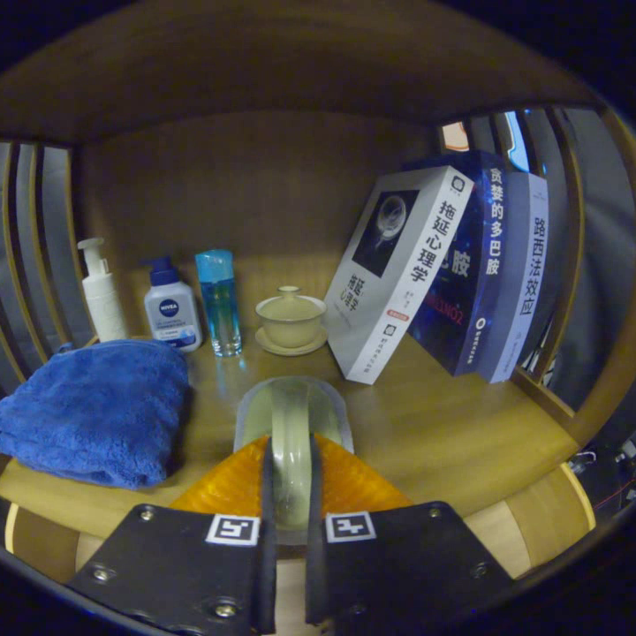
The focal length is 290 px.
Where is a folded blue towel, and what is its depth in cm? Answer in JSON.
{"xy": [96, 410], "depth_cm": 16.7}
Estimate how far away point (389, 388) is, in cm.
27.8
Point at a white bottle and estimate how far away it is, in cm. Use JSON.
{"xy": [171, 309], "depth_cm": 32.7}
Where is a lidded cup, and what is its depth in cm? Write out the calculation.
Pixel: (291, 319)
Edge pixels: (258, 322), (321, 320)
Apparent size = sqrt((321 - 258)^2 + (322 - 320)^2) = 63 px
Actual size ≈ 7.0 cm
Depth = focal length * actual size / apparent size = 290 * 7.0 / 63 = 32.2 cm
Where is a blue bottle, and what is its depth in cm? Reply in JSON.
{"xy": [217, 300], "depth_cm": 31.4}
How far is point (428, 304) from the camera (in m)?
0.32
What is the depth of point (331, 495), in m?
0.09
